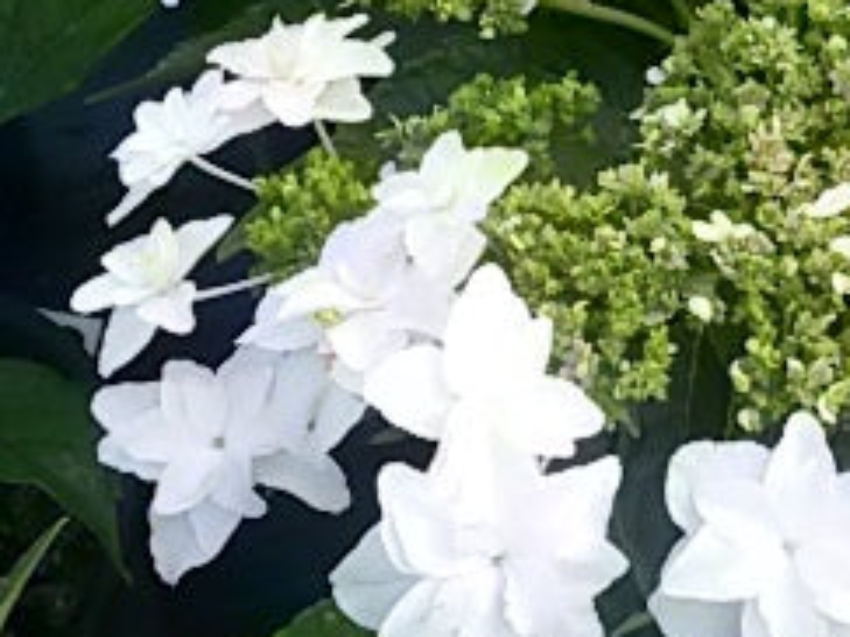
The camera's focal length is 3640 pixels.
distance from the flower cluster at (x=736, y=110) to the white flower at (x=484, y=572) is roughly 9.6 cm
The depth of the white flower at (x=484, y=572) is 58.0 cm.
